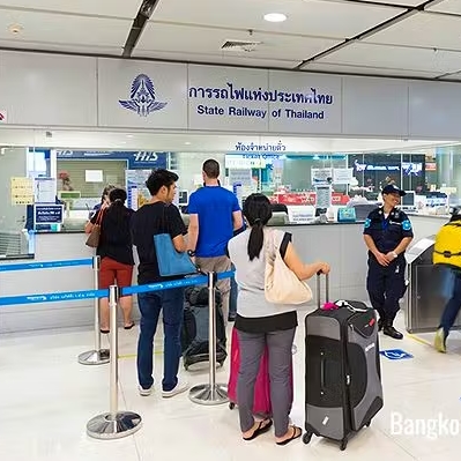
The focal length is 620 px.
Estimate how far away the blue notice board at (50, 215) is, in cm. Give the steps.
Edge pixels: (33, 213), (63, 213)
Real size ≈ 30.0 cm
Size in the image = 63 - 33 = 30 px
Distance from the camera = focal length · real size / size in the image = 620 · 30.0 / 30 = 620.0 cm
